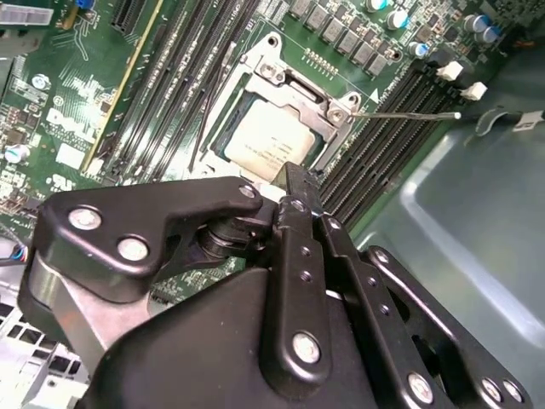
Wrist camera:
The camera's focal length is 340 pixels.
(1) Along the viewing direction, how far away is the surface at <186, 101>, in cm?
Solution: Approximately 18.5cm.
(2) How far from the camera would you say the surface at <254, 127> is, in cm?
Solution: 19.0cm.
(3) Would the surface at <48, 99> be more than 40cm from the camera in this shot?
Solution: nope
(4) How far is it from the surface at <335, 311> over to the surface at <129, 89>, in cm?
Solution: Around 13.9cm.
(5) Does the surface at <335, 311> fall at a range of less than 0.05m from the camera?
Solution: nope
